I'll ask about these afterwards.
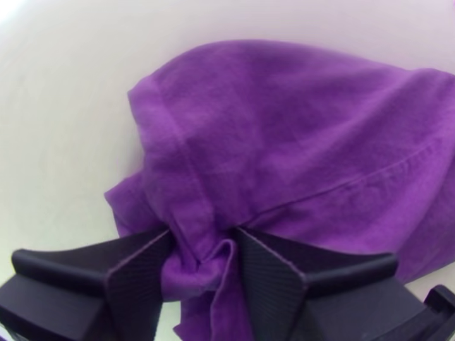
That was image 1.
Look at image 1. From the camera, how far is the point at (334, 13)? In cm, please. 12.9 centimeters
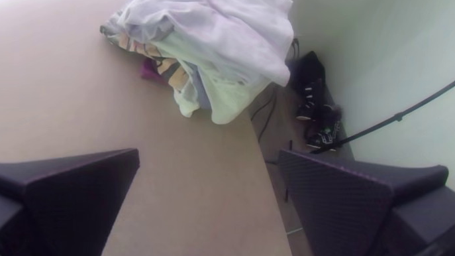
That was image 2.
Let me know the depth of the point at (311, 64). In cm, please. 160.0 centimeters
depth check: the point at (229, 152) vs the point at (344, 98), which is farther the point at (344, 98)
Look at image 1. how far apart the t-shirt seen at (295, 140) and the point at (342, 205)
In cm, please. 4.9 centimeters
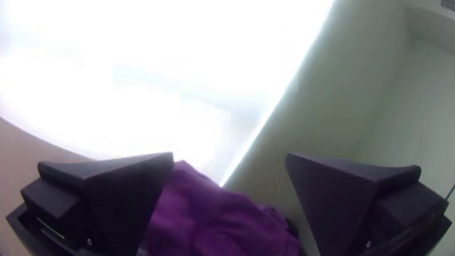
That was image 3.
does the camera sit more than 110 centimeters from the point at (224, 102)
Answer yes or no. no
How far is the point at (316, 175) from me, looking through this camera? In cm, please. 7.2 centimeters
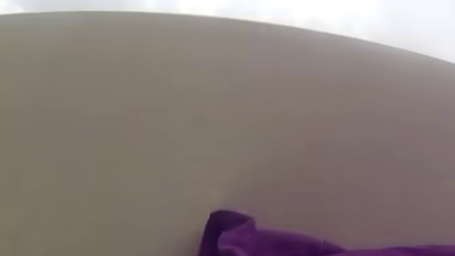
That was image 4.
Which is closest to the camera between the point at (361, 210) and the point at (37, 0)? the point at (361, 210)
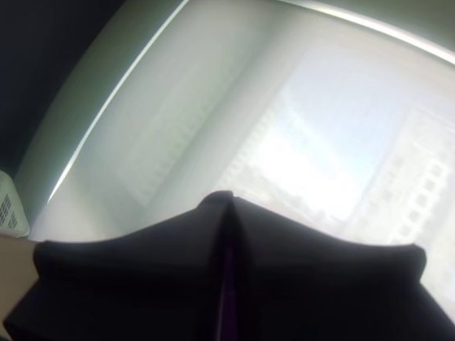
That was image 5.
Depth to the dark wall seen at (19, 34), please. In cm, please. 103.8 centimeters
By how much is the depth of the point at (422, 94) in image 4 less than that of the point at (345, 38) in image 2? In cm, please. 94.8 centimeters
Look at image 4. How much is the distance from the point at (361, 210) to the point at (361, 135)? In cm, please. 8.2 centimeters
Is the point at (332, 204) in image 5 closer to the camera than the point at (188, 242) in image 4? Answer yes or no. no
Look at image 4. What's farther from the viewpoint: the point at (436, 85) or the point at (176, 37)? the point at (436, 85)
